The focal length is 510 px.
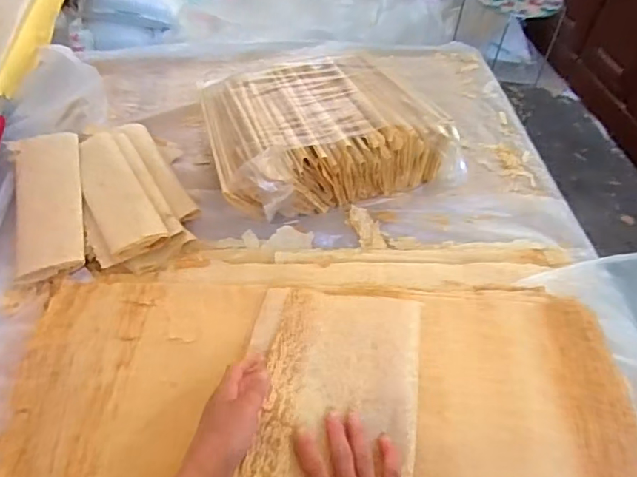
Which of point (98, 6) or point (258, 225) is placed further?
point (98, 6)

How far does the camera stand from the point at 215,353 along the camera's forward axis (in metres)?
0.631

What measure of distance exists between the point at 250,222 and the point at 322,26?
3.983ft

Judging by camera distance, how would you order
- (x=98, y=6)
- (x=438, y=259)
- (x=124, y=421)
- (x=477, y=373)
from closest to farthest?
(x=124, y=421), (x=477, y=373), (x=438, y=259), (x=98, y=6)

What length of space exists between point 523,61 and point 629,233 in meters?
0.901

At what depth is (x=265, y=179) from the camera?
0.688 m

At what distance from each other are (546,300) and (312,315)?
31.8cm

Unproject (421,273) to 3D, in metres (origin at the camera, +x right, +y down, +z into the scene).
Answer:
(0.145, 0.050, 0.729)

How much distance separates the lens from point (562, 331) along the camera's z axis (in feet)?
2.194

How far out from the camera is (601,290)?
0.753m

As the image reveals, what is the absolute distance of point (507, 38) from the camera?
2.059 m

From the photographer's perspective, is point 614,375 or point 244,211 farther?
point 244,211

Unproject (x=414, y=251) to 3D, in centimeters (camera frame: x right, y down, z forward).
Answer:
(14.4, 2.0, 77.9)

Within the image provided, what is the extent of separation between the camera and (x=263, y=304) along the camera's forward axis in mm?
663

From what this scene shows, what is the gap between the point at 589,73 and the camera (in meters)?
1.832

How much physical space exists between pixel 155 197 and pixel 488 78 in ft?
2.502

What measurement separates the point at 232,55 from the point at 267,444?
0.920 metres

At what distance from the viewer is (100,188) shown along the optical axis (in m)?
0.792

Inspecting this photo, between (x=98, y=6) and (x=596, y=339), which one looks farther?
(x=98, y=6)

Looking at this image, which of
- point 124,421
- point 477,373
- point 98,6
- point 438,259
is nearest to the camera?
point 124,421

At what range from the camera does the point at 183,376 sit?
1.999 ft

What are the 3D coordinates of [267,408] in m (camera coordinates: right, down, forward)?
(-0.056, 0.184, 0.554)

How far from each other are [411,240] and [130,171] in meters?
0.459
